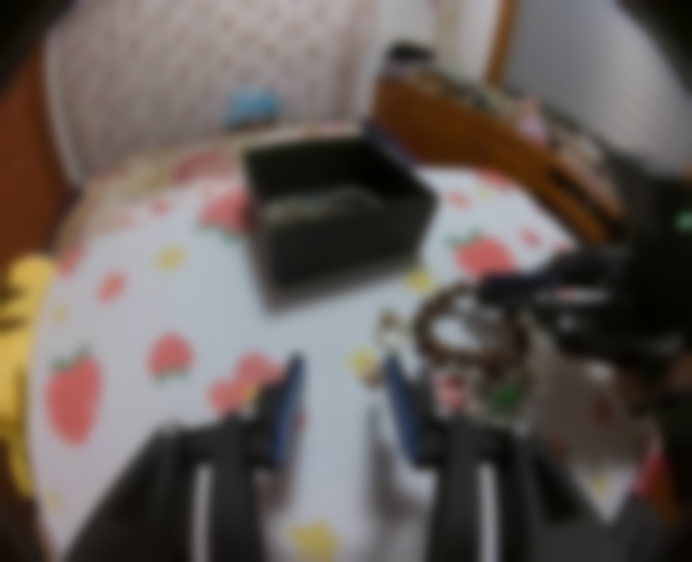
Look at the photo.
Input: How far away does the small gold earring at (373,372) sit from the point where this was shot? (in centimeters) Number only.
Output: 15.2
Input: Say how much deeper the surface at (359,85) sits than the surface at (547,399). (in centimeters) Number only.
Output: 149.0
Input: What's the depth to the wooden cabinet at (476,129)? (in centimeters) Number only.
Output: 112.3
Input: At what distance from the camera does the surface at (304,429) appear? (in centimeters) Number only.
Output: 13.1
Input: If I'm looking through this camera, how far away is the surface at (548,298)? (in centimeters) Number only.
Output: 12.6
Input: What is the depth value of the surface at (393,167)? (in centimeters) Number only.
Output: 21.7
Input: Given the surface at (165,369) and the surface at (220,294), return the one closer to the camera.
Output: surface at (165,369)
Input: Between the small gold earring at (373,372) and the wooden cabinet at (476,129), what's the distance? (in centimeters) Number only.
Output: 152.3
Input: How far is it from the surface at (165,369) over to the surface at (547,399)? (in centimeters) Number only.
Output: 27.2
